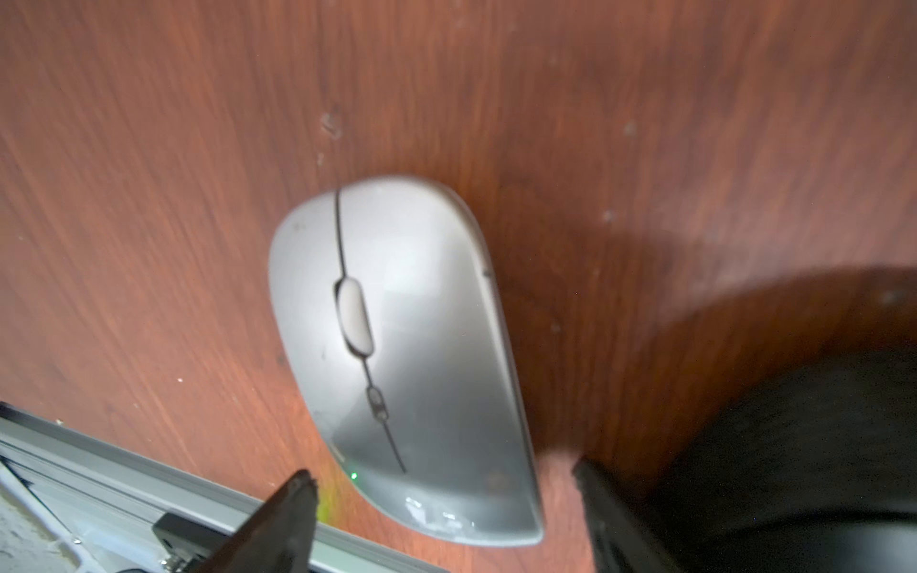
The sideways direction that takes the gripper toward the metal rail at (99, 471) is left.
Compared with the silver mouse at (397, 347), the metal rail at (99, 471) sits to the left in the photo.
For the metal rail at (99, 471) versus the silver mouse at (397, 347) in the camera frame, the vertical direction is down.
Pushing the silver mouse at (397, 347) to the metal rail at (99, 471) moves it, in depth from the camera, farther
